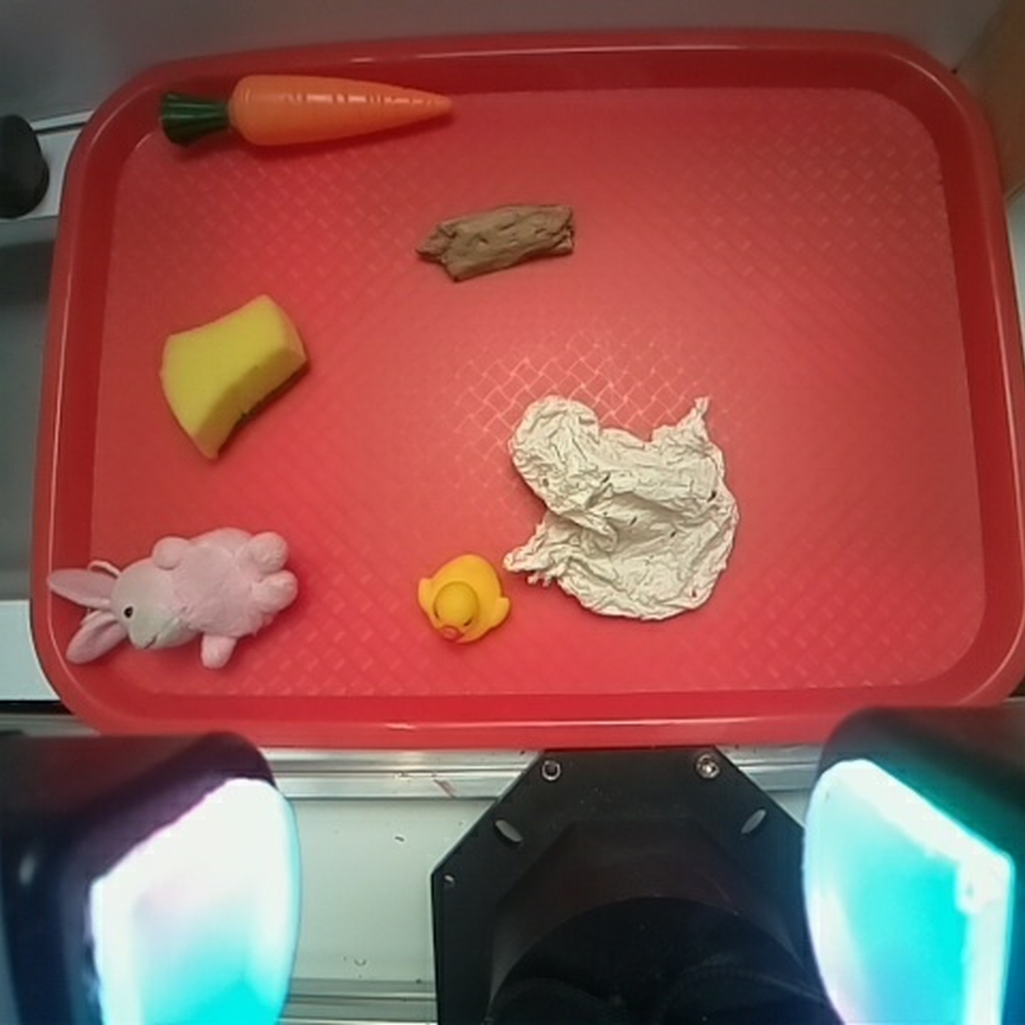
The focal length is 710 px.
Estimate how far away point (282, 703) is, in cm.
28.2
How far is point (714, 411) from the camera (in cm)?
29.0
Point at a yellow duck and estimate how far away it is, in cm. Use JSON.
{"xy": [464, 598], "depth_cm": 27.0}
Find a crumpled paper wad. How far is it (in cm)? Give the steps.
Location: (622, 509)
Edges: (547, 506), (737, 512)
Size in the image = √((737 − 547)² + (512 − 506)²) = 190 px
True size ≈ 7.7 cm
Depth = focal length × true size ÷ size in the image = 710 × 7.7 ÷ 190 = 28.8 cm
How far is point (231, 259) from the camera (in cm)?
30.4
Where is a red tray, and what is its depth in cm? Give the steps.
Location: (821, 127)
Edges: (46, 396), (1024, 388)
Size in the image = √((1024 − 46)² + (396 − 388)²) = 978 px
True size ≈ 40.5 cm
Depth = focal length × true size ÷ size in the image = 710 × 40.5 ÷ 978 = 29.4 cm
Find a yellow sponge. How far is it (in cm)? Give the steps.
Location: (231, 372)
Edges: (173, 416), (280, 308)
Size in the image = √((280 − 173)² + (416 − 308)²) = 152 px
True size ≈ 5.9 cm
Depth = focal length × true size ÷ size in the image = 710 × 5.9 ÷ 152 = 27.6 cm
